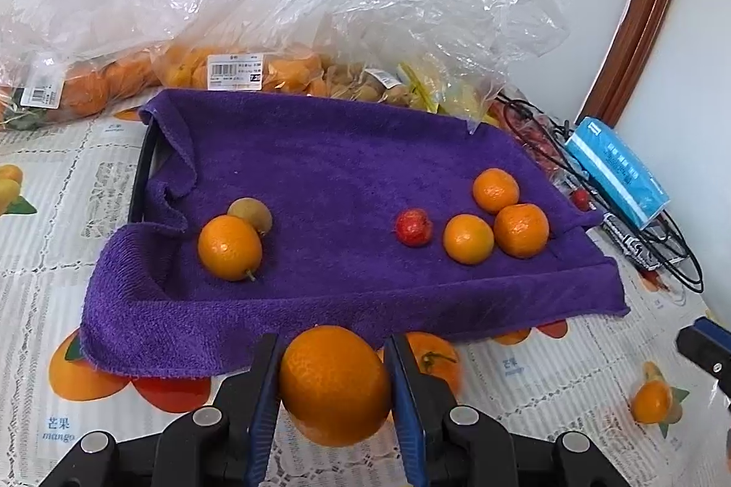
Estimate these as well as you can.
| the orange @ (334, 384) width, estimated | 0.03 meters. |
